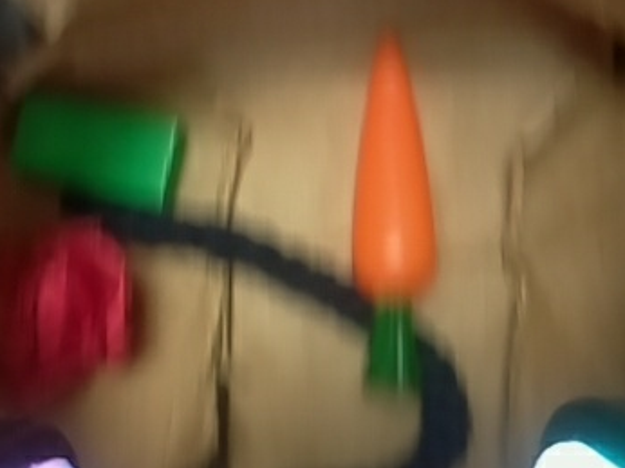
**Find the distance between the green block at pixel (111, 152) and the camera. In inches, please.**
8.4 in.

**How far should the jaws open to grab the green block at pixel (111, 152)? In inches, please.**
1.3 in.

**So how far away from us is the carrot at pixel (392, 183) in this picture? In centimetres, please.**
20.0 cm.

